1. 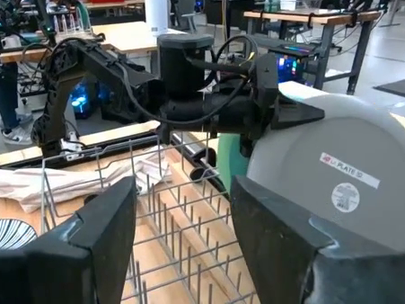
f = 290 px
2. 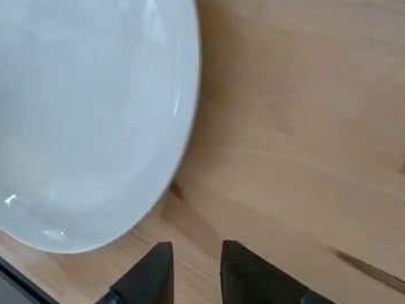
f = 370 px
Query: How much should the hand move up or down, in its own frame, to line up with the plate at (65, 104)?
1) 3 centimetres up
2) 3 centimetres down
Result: 1
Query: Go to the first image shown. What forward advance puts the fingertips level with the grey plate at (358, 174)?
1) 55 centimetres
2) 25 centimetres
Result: 2
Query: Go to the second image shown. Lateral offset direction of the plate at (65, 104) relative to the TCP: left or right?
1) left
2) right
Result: 1
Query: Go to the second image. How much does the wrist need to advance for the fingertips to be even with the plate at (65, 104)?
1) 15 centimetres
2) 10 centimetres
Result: 1
